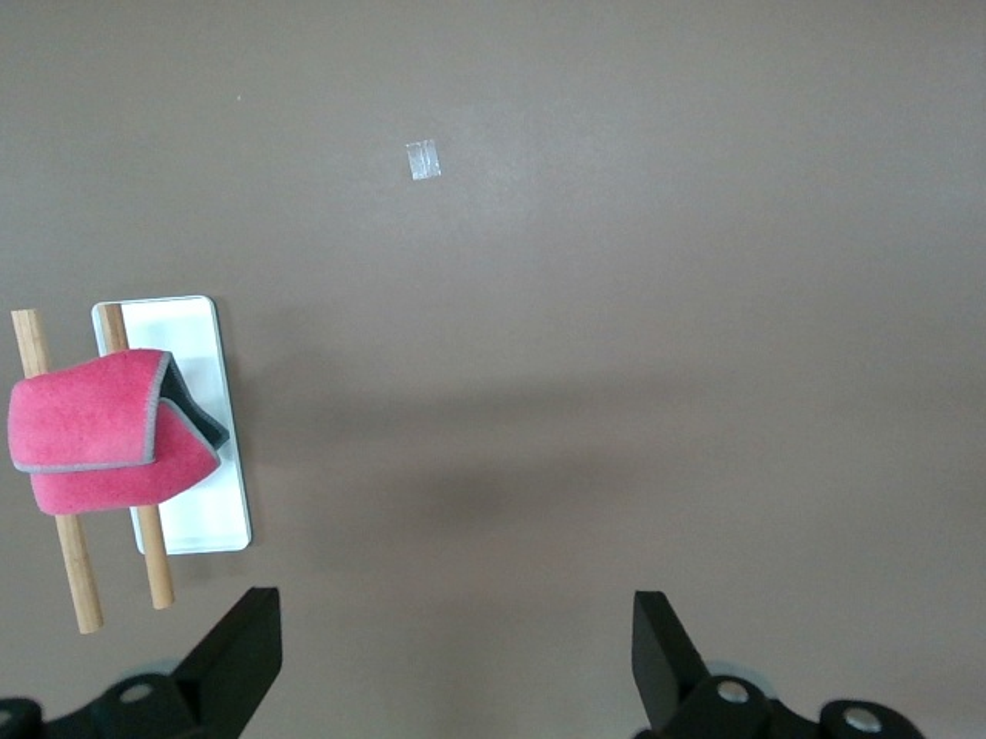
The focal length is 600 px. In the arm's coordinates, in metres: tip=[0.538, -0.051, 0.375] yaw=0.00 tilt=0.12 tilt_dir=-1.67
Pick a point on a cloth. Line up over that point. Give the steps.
Cloth: pixel (102, 431)
Going straight down, the gripper lands at: (490, 357)
Offset right in the picture ≈ -0.268 m
Offset up in the picture ≈ -0.023 m
Picture right, in the arm's axes = (cos(yaw), sin(yaw)) = (cos(0.00), sin(0.00)) = (1.000, 0.000)
Picture up, in the arm's axes = (-sin(yaw), cos(yaw)) = (0.000, 1.000)
Move = offset right × picture right + offset up × picture up = -0.268 × (1.000, 0.000) + (-0.023) × (0.000, 1.000) = (-0.268, -0.023) m
Target = tip + move = (0.538, -0.051) + (-0.268, -0.023) = (0.270, -0.074) m
Distance to move = √((-0.268)² + (-0.023)²) = 0.269 m
Lined up already (within 0.02 m)? 0.269 ≥ 0.02, so no
